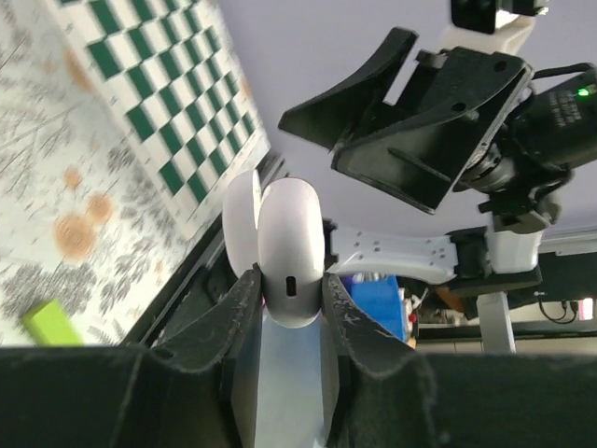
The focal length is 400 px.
**is the surface at (590, 149) closer than 20 cm to the camera**
No

**Between the surface at (187, 135) and the surface at (342, 234), what's the distance? I need it in cm. Roughly is fine.**
25 cm

**How much distance lies between the surface at (8, 23) and the surface at (18, 391), point to point? I need it in cm. Roughly is fine.**
41 cm

**How far into the scene is the surface at (8, 23), counting from the camera? I need it in cm. Roughly is fine.**
33 cm

**Looking at this photo, is the surface at (342, 234) or the surface at (18, 391) farther from where the picture was taken?**
The surface at (342, 234)

